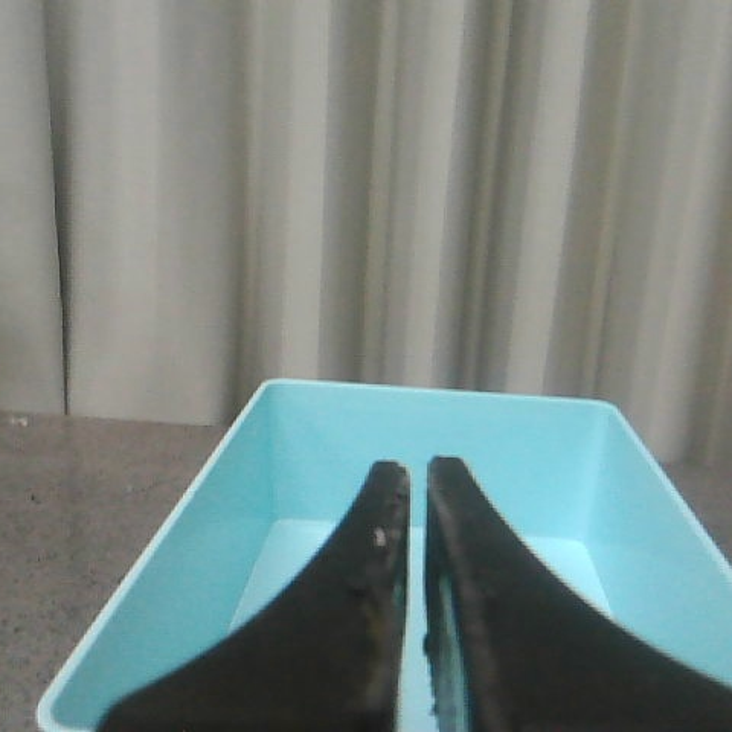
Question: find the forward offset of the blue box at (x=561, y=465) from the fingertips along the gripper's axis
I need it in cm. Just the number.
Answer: 35.4

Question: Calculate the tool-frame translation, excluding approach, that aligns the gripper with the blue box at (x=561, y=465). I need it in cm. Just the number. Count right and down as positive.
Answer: (10.6, 19.3)

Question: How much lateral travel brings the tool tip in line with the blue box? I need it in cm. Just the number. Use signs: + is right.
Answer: 10.6

